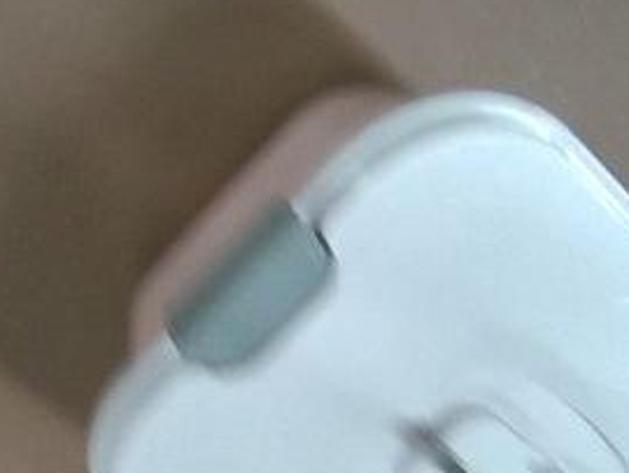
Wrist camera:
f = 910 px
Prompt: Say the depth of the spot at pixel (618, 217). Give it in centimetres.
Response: 35.7 centimetres.

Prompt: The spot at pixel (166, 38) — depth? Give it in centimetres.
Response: 44.1 centimetres.

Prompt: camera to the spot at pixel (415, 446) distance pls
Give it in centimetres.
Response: 37.5 centimetres.

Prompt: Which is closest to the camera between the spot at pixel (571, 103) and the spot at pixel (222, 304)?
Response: The spot at pixel (222, 304).

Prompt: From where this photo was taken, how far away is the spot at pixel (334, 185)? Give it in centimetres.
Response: 32.7 centimetres.

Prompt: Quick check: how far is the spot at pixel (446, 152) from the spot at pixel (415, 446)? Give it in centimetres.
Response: 12.5 centimetres.

